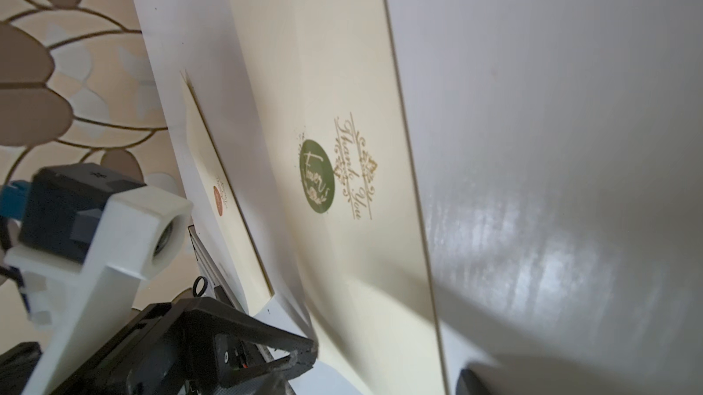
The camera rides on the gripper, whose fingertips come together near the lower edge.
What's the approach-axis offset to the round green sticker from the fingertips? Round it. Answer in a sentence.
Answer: Moving straight along its axis, the tool tip reaches the level of the round green sticker after 7 cm.
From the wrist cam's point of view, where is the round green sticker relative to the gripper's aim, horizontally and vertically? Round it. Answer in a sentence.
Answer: The gripper is lined up with the round green sticker once it moves 2 cm left and 5 cm up.
